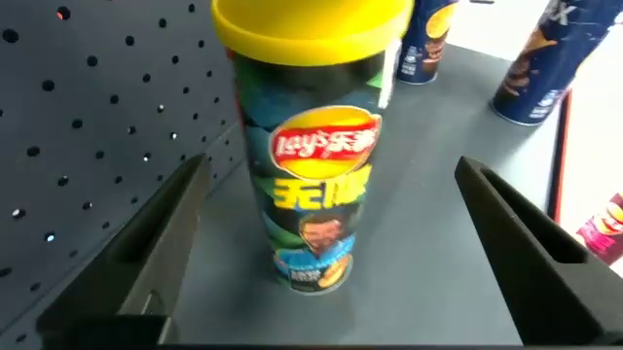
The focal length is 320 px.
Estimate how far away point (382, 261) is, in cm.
25.9
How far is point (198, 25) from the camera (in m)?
0.215
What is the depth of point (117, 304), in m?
0.069
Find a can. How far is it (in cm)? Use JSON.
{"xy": [576, 22], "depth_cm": 27.7}
